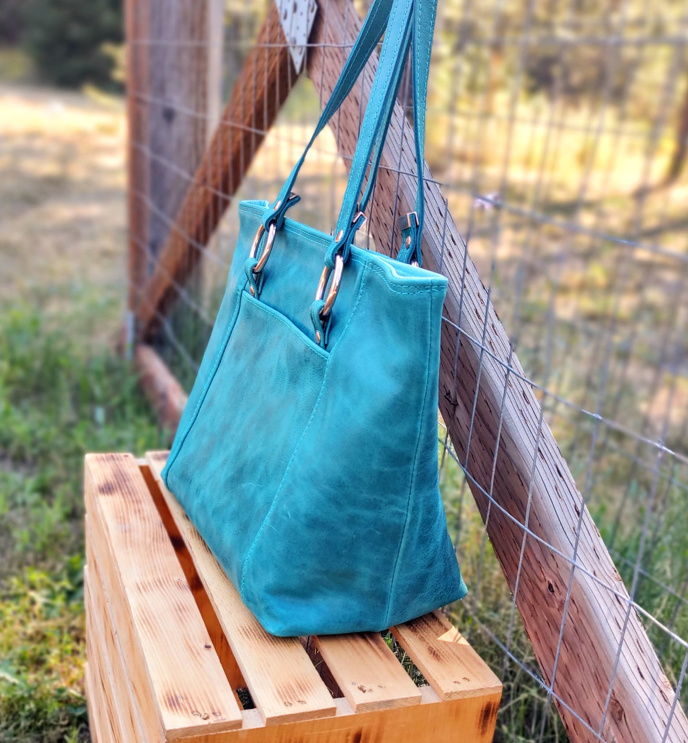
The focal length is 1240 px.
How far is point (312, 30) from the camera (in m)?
1.455
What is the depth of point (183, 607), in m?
1.124
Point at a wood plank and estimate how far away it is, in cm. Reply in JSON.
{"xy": [157, 601], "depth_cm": 112.9}
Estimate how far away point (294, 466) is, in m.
1.056
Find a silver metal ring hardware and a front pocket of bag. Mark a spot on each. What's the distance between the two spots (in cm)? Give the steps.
Silver metal ring hardware: pixel (332, 287), depth ≈ 105.3 cm
Front pocket of bag: pixel (248, 430), depth ≈ 114.2 cm
Gap across the image ≈ 14.7 cm
Depth gap = 114.2 − 105.3 = 8.9 cm
Distance = √(gap across the image² + depth gap²) = √(14.7² + 8.9²) = 17.2 cm
